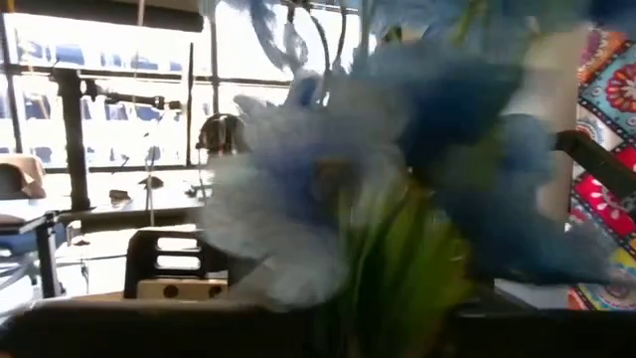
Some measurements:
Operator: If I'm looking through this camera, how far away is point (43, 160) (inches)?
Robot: 105.7 inches
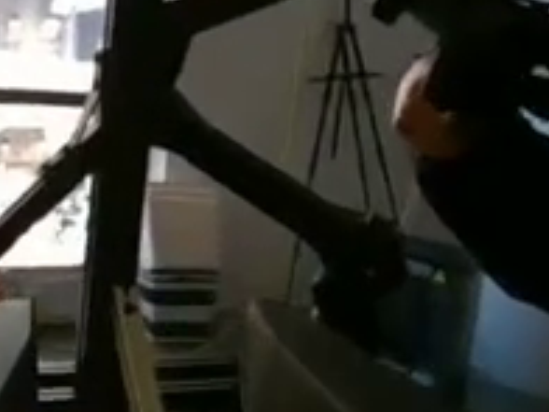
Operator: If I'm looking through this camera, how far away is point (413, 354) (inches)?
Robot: 125.9 inches
